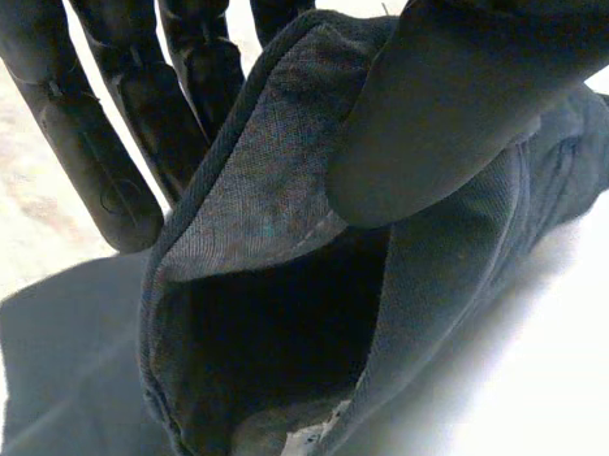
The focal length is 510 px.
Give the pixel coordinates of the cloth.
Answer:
(266, 316)

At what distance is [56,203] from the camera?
609mm

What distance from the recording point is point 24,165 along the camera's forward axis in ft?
1.915

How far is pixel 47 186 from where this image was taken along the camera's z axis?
0.601 m

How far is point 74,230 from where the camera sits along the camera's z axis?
2.051 ft

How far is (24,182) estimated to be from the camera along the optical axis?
1.919 ft

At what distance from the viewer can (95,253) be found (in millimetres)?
643
